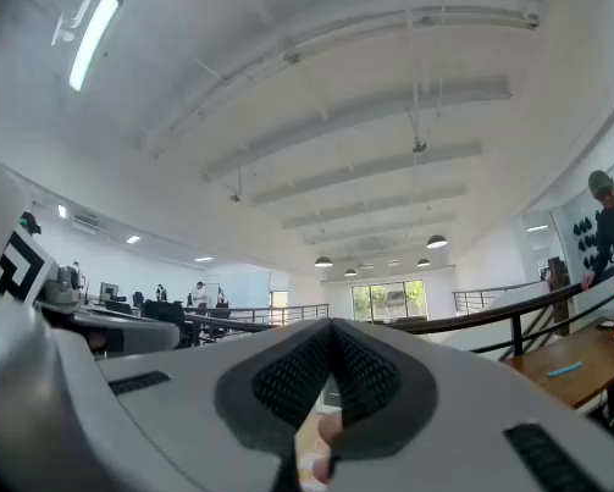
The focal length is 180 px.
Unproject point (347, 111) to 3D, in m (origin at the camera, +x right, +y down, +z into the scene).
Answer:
(0.525, -1.923, 2.200)

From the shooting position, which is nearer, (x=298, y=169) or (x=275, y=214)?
(x=298, y=169)

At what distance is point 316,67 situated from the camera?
1608 mm

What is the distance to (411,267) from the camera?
6.67m

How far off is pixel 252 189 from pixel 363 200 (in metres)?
2.86

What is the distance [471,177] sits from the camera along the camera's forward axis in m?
3.21

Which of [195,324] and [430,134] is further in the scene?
[430,134]

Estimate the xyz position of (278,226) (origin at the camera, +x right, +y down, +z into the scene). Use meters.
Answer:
(-0.916, -0.626, 5.978)

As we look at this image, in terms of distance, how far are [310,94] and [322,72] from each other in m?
0.34

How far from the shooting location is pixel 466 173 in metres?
3.12

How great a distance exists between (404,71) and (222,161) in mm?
3334

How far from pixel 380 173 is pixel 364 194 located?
1.04 metres

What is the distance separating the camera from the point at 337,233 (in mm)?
6206

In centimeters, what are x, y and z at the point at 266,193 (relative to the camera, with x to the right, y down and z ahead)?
(-101.4, -128.1, 444.9)

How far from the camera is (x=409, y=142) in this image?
8.708 feet

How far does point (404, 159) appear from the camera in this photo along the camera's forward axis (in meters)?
3.09

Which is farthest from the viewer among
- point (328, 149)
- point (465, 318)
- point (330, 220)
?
point (330, 220)

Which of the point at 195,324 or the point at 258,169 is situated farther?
the point at 258,169

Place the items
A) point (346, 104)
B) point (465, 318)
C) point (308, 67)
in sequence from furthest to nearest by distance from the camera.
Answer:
point (346, 104), point (308, 67), point (465, 318)

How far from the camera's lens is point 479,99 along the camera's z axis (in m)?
1.39

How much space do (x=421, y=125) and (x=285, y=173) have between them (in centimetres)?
277.0

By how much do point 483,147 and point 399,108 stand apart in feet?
7.35

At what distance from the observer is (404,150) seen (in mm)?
2878
